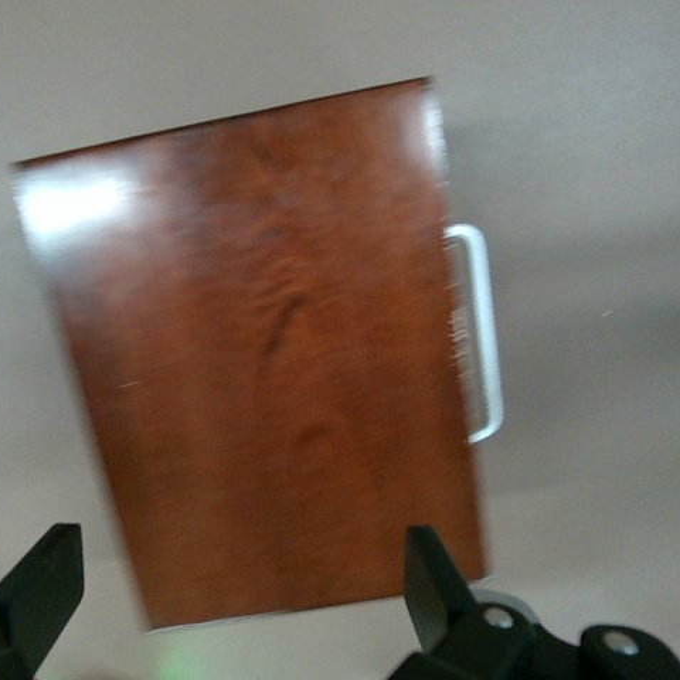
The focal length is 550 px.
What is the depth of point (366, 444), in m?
0.37
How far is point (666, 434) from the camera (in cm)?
58.2
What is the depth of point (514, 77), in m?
0.51
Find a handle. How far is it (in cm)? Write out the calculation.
Pixel: (466, 234)
Edges: (464, 225), (488, 436)
Apparent size = √((488 - 464)² + (436 - 225)²) = 212 px
Real size ≈ 16.2 cm
Depth = focal length × real size / apparent size = 550 × 16.2 / 212 = 42.0 cm
